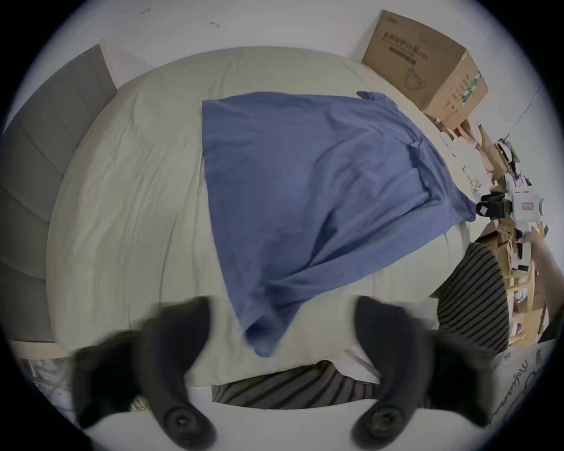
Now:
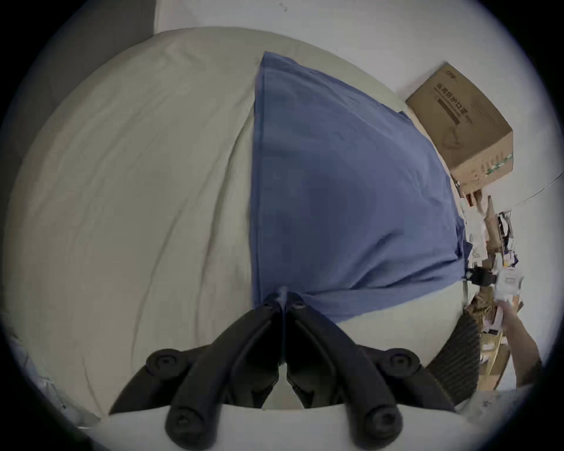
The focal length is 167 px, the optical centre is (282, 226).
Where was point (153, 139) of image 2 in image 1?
[154, 181]
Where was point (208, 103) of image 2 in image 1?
[178, 148]
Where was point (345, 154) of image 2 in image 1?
[273, 143]
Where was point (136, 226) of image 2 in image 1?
[159, 228]
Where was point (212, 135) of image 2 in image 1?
[185, 168]
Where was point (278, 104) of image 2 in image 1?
[221, 130]
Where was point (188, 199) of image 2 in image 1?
[181, 206]
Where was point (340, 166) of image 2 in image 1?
[269, 154]
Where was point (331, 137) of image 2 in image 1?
[262, 135]
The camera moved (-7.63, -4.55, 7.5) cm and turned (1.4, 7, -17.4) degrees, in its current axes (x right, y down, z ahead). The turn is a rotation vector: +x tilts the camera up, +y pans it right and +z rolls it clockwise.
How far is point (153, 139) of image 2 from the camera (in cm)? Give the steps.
Same point in image 1: (154, 181)
Lens distortion: too large to triangulate
Depth ≈ 10.5 cm
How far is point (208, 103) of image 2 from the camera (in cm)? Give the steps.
Same point in image 1: (178, 148)
Lens distortion: too large to triangulate
Depth ≈ 13.5 cm
